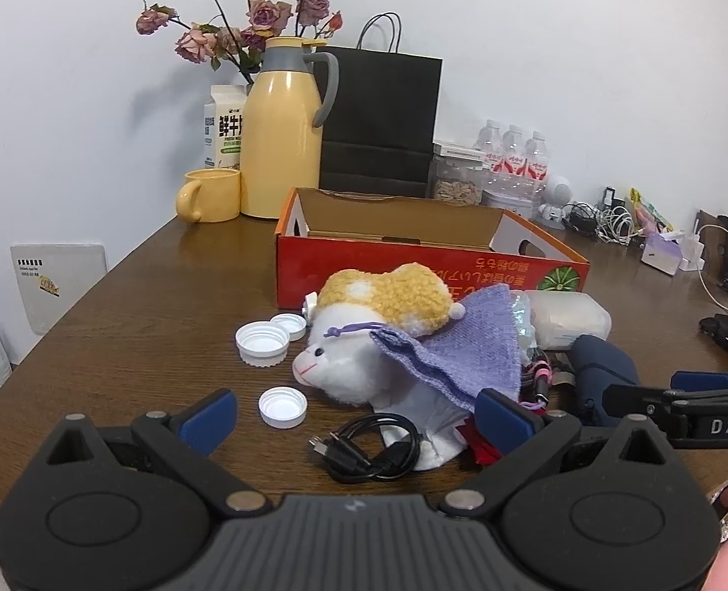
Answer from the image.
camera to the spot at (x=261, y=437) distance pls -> 206 millimeters
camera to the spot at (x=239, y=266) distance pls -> 420 millimeters
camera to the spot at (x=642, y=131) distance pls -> 790 millimeters
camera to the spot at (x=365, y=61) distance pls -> 627 millimeters
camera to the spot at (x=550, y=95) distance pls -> 755 millimeters
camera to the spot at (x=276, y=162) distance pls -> 558 millimeters
